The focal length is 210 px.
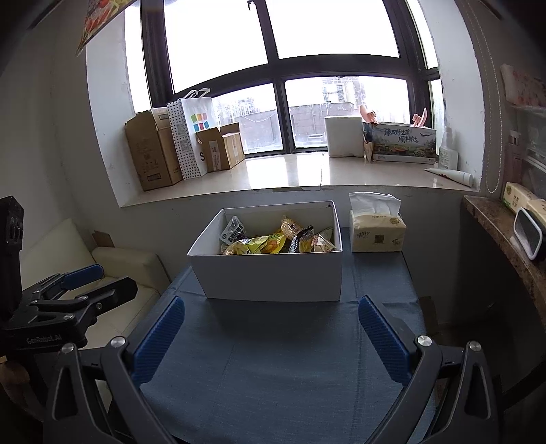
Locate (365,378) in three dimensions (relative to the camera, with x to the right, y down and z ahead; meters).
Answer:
(0.144, 0.213, 0.237)

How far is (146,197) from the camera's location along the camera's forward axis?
838mm

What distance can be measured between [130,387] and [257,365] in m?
0.300

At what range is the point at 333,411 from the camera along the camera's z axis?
0.674 ft

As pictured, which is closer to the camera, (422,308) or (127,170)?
(422,308)

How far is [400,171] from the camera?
0.604 metres

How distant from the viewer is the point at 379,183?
0.521m

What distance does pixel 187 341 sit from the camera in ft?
1.141

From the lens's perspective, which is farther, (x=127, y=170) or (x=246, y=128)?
(x=246, y=128)

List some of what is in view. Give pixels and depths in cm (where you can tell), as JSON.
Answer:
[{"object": "stone shelf", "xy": [495, 232]}, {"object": "tissue pack", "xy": [377, 232], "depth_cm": 44.6}, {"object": "white cardboard box", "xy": [273, 277], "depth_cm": 37.0}, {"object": "blue-grey table", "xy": [283, 369], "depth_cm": 28.2}]

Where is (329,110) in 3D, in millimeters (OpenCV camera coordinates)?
(312, -650, 914)

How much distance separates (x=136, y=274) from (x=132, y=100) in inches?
37.48

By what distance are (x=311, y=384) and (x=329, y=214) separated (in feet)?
1.252

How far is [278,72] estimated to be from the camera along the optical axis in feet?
2.725

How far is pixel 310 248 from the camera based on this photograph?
15.63 inches

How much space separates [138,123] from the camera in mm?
753

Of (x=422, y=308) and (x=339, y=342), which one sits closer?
(x=339, y=342)

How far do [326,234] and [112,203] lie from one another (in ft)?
3.260
